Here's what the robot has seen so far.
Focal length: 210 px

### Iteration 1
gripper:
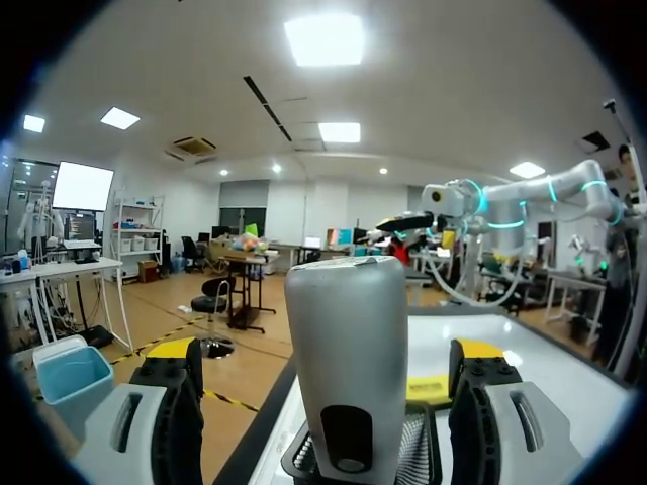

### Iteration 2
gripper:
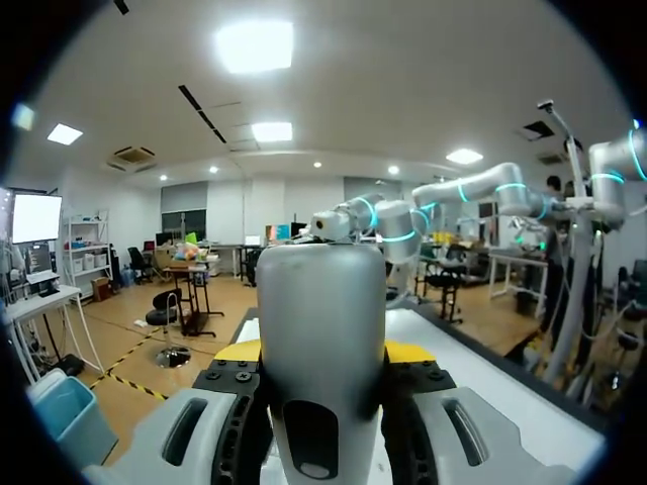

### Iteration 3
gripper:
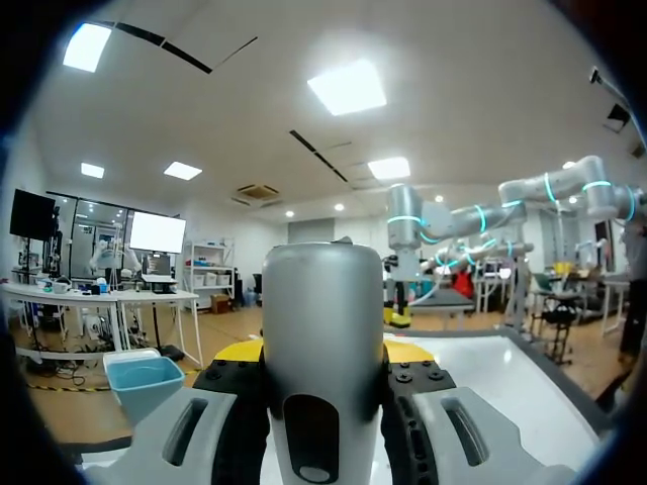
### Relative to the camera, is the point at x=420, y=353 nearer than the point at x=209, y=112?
Yes

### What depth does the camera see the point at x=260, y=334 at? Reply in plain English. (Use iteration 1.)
The camera is 1.97 m from the point at x=260, y=334.

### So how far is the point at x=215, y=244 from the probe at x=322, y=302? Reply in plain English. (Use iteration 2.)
The distance is about 5.33 m.

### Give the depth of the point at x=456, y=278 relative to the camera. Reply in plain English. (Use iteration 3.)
The camera is 3.86 m from the point at x=456, y=278.

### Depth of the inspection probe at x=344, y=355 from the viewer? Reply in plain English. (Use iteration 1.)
0.07 m or so.

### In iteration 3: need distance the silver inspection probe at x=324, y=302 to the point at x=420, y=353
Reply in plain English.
Roughly 0.05 m.

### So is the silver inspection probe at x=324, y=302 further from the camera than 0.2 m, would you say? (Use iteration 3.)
No

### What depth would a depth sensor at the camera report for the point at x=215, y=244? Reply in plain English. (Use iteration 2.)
About 4.66 m.

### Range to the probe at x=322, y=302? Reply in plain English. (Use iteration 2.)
It's roughly 0.07 m from the lens.

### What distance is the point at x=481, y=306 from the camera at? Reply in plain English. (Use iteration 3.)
3.76 m, roughly.

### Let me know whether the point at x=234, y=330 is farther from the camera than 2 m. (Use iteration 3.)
Yes

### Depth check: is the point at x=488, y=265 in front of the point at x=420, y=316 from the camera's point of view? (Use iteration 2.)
No

